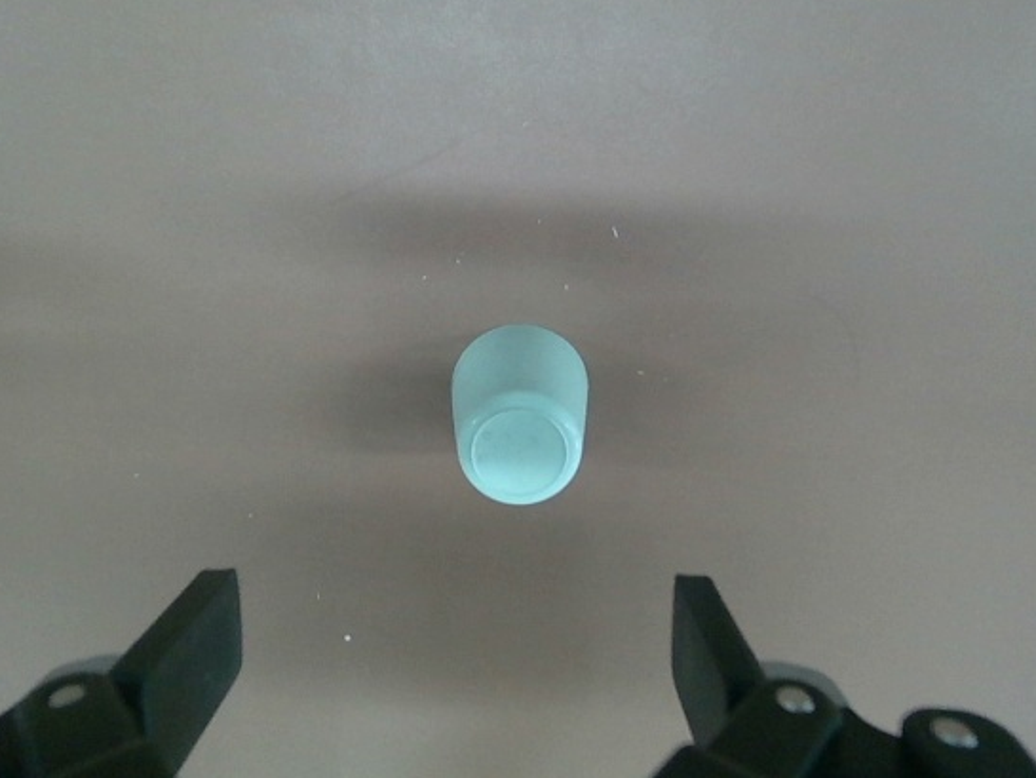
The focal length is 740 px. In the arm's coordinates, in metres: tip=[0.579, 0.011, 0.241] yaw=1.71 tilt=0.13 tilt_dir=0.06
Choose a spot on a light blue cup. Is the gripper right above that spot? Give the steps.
Light blue cup: at (518, 379)
Spot straight below the gripper: (492, 327)
Gap right in the picture ≈ 0.013 m
Gap up in the picture ≈ -0.010 m
Picture right, in the arm's axes = (cos(yaw), sin(yaw)) = (cos(1.71), sin(1.71)) = (-0.139, 0.990)
Picture up, in the arm's axes = (-sin(yaw), cos(yaw)) = (-0.990, -0.139)
Move = gap right × picture right + gap up × picture up = 0.013 × (-0.139, 0.990) + (-0.010) × (-0.990, -0.139) = (0.008, 0.014) m
New position = tip + move = (0.579, 0.011) + (0.008, 0.014) = (0.587, 0.025) m
Distance to move = √(0.008² + 0.014²) = 0.016 m
Lined up (within 0.02 m)? 0.016 < 0.02, so yes
